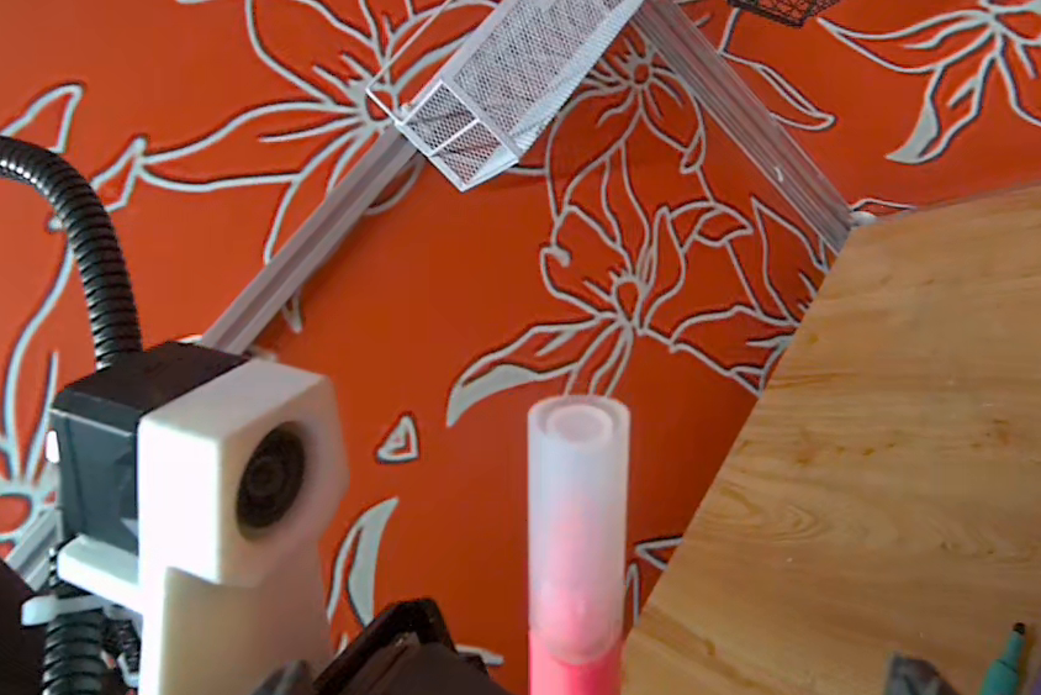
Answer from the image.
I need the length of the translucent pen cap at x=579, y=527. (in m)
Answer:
My estimate is 0.038 meters.
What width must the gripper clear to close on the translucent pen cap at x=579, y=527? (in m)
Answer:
Best guess: 0.014 meters.
